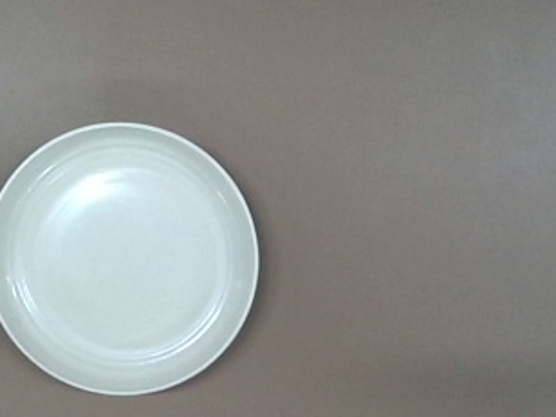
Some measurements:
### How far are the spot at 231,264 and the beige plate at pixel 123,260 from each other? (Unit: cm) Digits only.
8.2

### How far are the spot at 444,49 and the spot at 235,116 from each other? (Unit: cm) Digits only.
16.1

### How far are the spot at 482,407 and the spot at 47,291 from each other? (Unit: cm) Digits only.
34.6

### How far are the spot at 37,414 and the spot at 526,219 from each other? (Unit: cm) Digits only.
40.3

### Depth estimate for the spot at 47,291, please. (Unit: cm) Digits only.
51.0

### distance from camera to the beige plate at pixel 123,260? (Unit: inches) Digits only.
20.3

